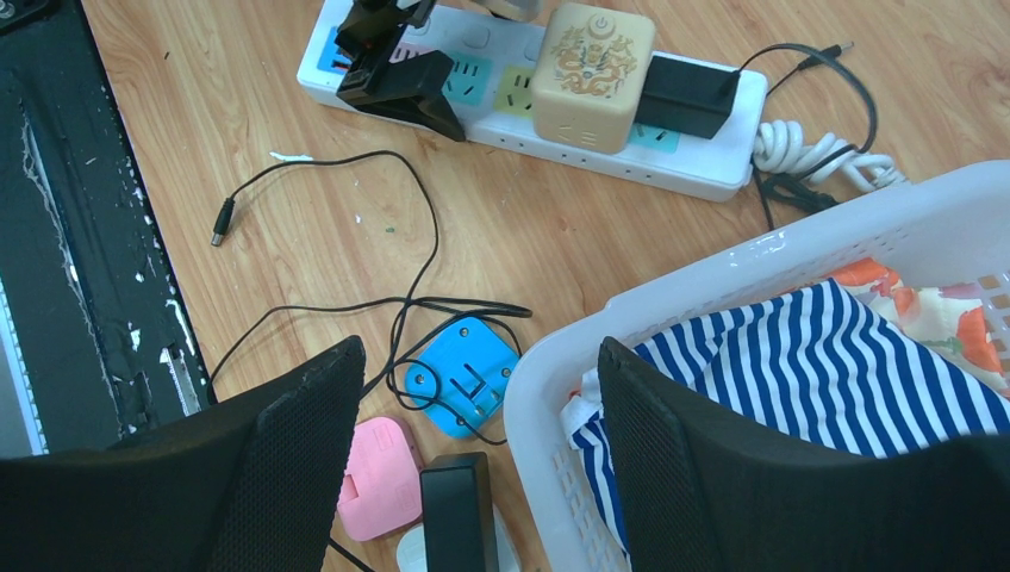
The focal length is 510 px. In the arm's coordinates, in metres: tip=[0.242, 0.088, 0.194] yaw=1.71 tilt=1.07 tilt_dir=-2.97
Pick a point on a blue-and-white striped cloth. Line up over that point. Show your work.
Blue-and-white striped cloth: pixel (800, 360)
Spot straight below the gripper: (508, 370)
Offset right in the picture ≈ 0.150 m
Offset up in the picture ≈ 0.002 m
Picture right, in the arm's axes = (cos(yaw), sin(yaw)) = (cos(1.71), sin(1.71)) = (-0.139, 0.990)
Picture up, in the arm's axes = (-sin(yaw), cos(yaw)) = (-0.990, -0.139)
Move = offset right × picture right + offset up × picture up = 0.150 × (-0.139, 0.990) + 0.002 × (-0.990, -0.139) = (-0.023, 0.148) m
New position = tip + move = (0.242, 0.088) + (-0.023, 0.148) = (0.219, 0.236) m
Distance to move = √((-0.023)² + 0.148²) = 0.150 m
Lined up before the move (within 0.02 m)? 0.150 ≥ 0.02, so no
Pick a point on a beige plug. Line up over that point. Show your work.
Beige plug: pixel (594, 58)
Spot straight below the gripper: (508, 370)
Offset right in the picture ≈ 0.049 m
Offset up in the picture ≈ 0.155 m
Picture right, in the arm's axes = (cos(yaw), sin(yaw)) = (cos(1.71), sin(1.71)) = (-0.139, 0.990)
Picture up, in the arm's axes = (-sin(yaw), cos(yaw)) = (-0.990, -0.139)
Move = offset right × picture right + offset up × picture up = 0.049 × (-0.139, 0.990) + 0.155 × (-0.990, -0.139) = (-0.160, 0.027) m
New position = tip + move = (0.242, 0.088) + (-0.160, 0.027) = (0.082, 0.115) m
Distance to move = √((-0.160)² + 0.027²) = 0.162 m
Lined up before the move (within 0.02 m)? 0.162 ≥ 0.02, so no
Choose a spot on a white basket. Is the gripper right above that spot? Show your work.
White basket: pixel (930, 227)
Spot straight below the gripper: (508, 370)
Offset right in the picture ≈ 0.196 m
Offset up in the picture ≈ 0.060 m
Picture right, in the arm's axes = (cos(yaw), sin(yaw)) = (cos(1.71), sin(1.71)) = (-0.139, 0.990)
Picture up, in the arm's axes = (-sin(yaw), cos(yaw)) = (-0.990, -0.139)
Move = offset right × picture right + offset up × picture up = 0.196 × (-0.139, 0.990) + 0.060 × (-0.990, -0.139) = (-0.087, 0.186) m
New position = tip + move = (0.242, 0.088) + (-0.087, 0.186) = (0.155, 0.274) m
Distance to move = √((-0.087)² + 0.186²) = 0.205 m
Lined up (within 0.02 m)? 0.205 ≥ 0.02, so no
